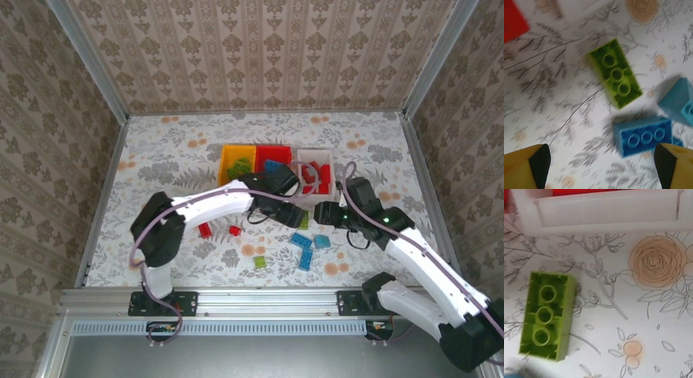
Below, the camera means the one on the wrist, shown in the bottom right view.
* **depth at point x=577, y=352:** 0.23 m
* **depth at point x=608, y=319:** 0.23 m
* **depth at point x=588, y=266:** 0.24 m
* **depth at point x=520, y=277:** 0.25 m
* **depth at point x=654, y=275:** 0.23 m
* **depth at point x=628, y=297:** 0.23 m
